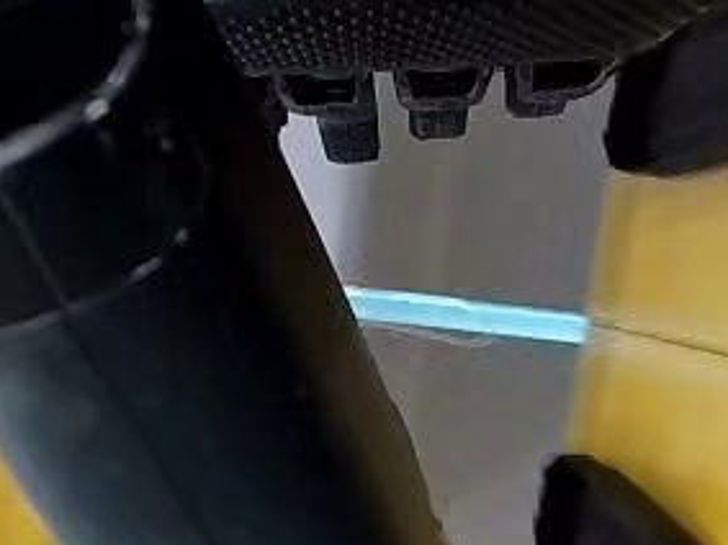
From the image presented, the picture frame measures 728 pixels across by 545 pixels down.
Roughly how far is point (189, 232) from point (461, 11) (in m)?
0.030

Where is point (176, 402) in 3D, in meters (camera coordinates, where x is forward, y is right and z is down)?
(0.061, -0.015, 0.010)

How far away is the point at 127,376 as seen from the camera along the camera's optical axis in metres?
0.060

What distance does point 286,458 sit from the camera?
66 mm

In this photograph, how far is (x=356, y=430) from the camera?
7.1cm

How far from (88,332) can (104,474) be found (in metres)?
0.013

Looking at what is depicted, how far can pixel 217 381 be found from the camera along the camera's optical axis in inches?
2.44

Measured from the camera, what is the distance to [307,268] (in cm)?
6.9

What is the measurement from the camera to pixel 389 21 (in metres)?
0.071

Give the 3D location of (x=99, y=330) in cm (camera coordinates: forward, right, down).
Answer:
(5.8, -2.0, 0.4)

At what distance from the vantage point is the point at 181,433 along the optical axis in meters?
0.063

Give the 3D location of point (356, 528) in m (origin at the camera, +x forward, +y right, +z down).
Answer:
(0.072, -0.001, 0.024)

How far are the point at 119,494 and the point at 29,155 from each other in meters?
0.029

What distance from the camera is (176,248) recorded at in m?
0.058

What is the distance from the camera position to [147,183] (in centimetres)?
5.6
